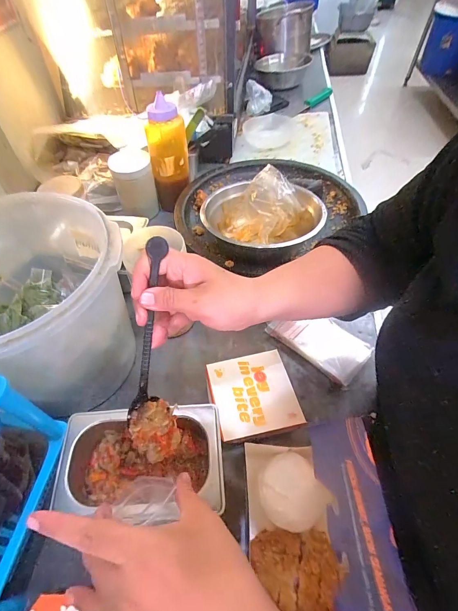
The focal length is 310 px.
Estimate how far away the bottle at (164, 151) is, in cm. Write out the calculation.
Edges: (156, 93), (175, 204)
Physical size ~ 25.6 cm
Size in the image = sqrt((175 - 156)**2 + (204 - 93)**2) = 113 px
Distance = focal length * physical size / size in the image = 310 * 25.6 / 113 = 70.2 cm
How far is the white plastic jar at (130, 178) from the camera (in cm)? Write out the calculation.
Edges: (127, 146), (142, 217)
Physical size ~ 17.0 cm
Size in the image = sqrt((142 - 127)**2 + (217 - 146)**2) = 73 px
Distance = focal length * physical size / size in the image = 310 * 17.0 / 73 = 72.2 cm
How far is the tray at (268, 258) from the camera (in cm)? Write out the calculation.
Edges: (186, 247), (340, 177)
Physical size ~ 34.4 cm
Size in the image = sqrt((340 - 186)**2 + (247 - 177)**2) = 169 px
Distance = focal length * physical size / size in the image = 310 * 34.4 / 169 = 63.1 cm
